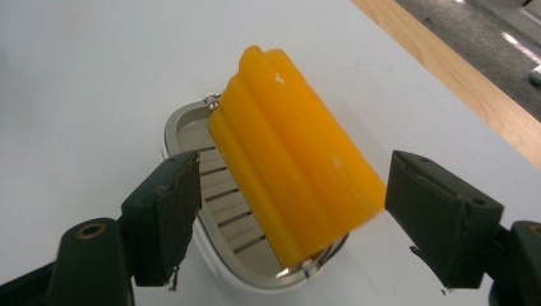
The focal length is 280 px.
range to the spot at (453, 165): 21.3 cm
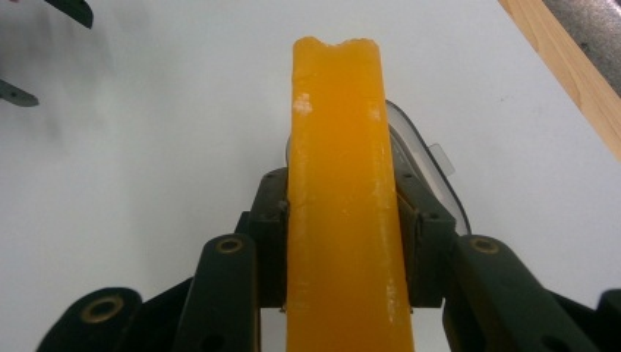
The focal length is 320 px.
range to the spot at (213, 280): 6.1 cm
